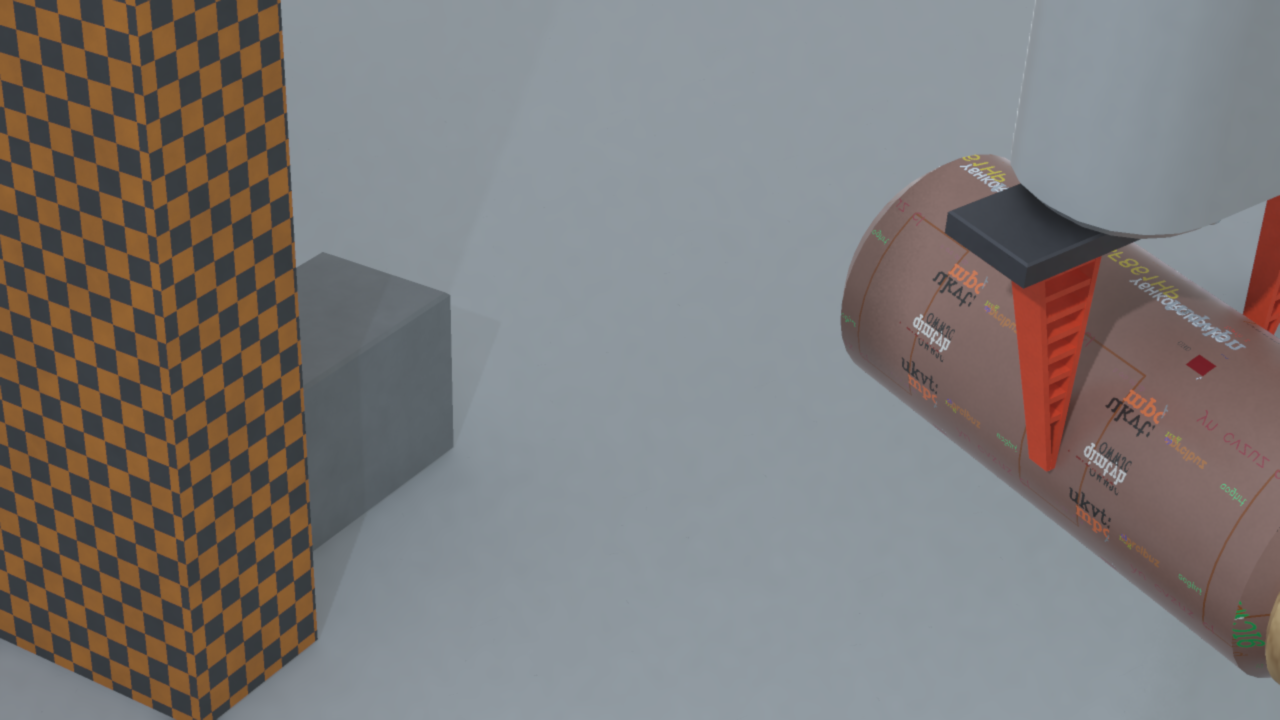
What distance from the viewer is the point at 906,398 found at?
55.2 cm

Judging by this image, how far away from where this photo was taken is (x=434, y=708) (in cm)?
225.6

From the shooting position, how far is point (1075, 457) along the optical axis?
0.503 meters

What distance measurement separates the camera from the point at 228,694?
2233 mm

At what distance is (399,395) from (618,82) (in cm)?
118.6

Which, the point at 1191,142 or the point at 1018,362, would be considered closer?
the point at 1191,142

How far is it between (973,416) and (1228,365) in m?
0.061

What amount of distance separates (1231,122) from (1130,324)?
0.074 m

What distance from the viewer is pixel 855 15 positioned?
12.685 ft

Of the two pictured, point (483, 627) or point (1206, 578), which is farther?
point (483, 627)

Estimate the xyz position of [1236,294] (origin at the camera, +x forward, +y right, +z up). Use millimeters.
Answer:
(3037, 778, 85)

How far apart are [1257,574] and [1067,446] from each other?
5.3 centimetres

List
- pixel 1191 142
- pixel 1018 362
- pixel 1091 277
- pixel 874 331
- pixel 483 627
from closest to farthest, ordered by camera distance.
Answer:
pixel 1191 142 < pixel 1091 277 < pixel 1018 362 < pixel 874 331 < pixel 483 627

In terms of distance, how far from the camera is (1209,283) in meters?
3.062

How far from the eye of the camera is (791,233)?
316.2 cm

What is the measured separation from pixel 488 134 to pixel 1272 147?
3.000m

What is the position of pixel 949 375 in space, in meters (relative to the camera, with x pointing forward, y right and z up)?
(0.530, 0.070, -0.004)

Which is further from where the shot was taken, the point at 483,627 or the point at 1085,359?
the point at 483,627

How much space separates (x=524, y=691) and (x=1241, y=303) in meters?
1.222

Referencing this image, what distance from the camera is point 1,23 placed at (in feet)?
6.376

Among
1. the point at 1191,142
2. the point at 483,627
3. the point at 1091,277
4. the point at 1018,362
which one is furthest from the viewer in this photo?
the point at 483,627

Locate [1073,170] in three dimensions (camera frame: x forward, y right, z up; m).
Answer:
(0.451, 0.084, 0.037)

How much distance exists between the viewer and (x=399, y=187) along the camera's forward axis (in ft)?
10.693
